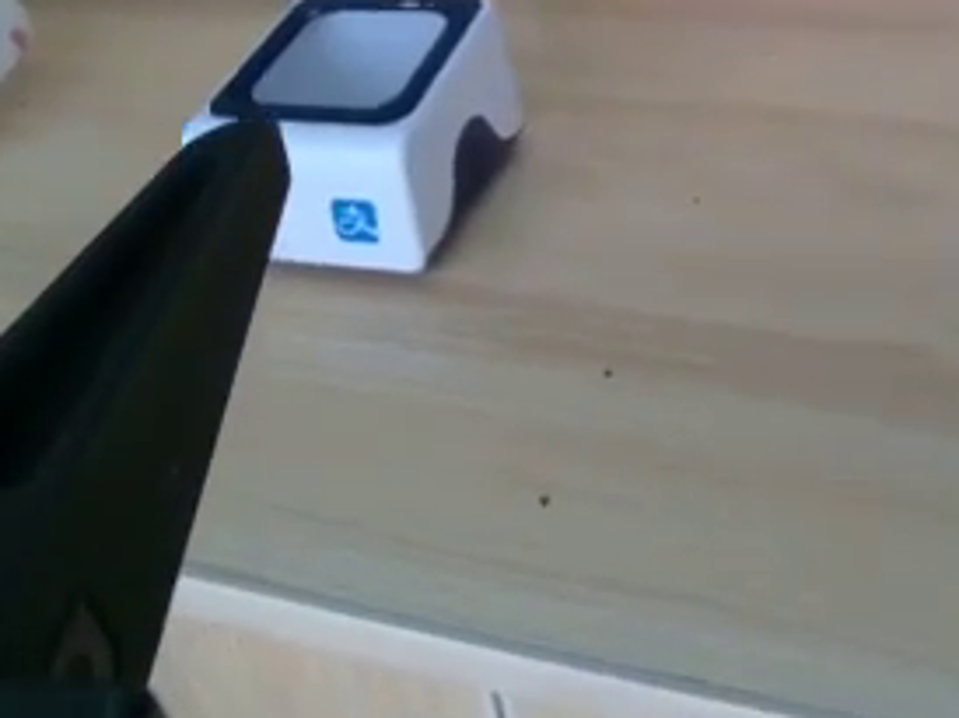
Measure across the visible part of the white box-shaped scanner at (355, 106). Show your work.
Physical span ≈ 11.1 cm
Edge pixels: (271, 33), (471, 208)
Apparent span = √((471 - 271)² + (208 - 33)²) = 266 px
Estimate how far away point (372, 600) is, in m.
0.314
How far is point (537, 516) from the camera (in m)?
0.332
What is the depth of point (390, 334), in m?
0.406
